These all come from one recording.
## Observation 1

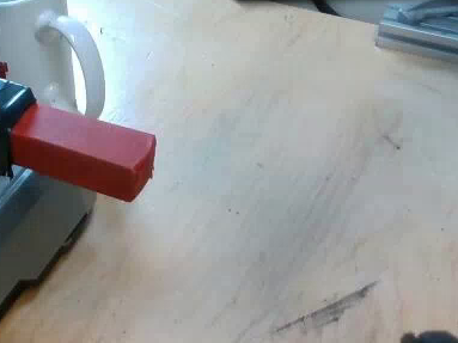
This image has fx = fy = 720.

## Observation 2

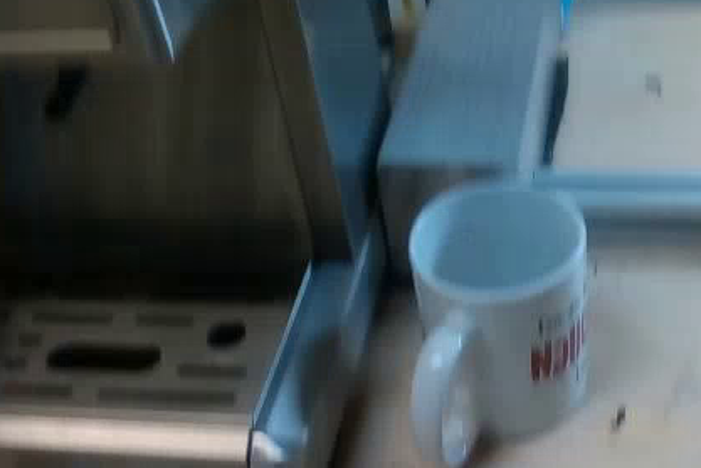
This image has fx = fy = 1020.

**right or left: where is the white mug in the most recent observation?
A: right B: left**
A: right

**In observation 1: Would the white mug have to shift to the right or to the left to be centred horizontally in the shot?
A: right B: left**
A: right

